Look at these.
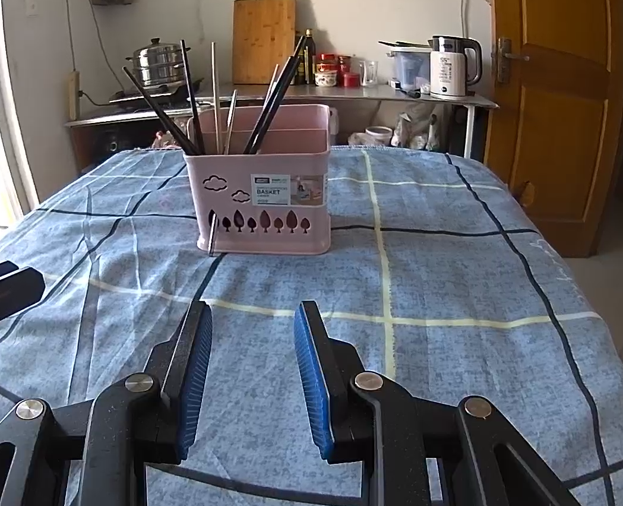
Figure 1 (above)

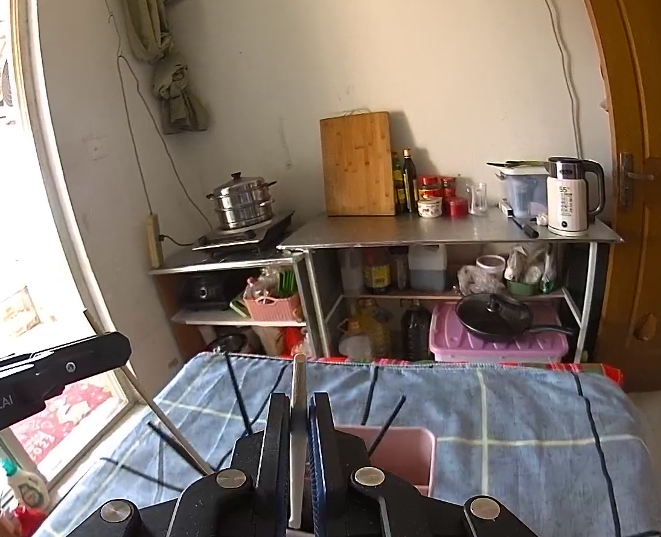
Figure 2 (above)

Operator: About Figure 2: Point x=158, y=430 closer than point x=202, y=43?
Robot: yes
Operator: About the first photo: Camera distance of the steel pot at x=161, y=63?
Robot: Around 1.332 m.
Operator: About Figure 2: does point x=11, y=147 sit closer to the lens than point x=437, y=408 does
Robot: no
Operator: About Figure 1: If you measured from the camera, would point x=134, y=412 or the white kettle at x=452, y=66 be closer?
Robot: It's point x=134, y=412.
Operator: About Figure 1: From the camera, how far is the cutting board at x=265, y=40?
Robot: The depth is 1.487 m.
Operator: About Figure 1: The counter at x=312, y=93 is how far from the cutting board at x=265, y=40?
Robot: Somewhere around 0.444 m.
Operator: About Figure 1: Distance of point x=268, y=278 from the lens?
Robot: It's 0.349 m away.
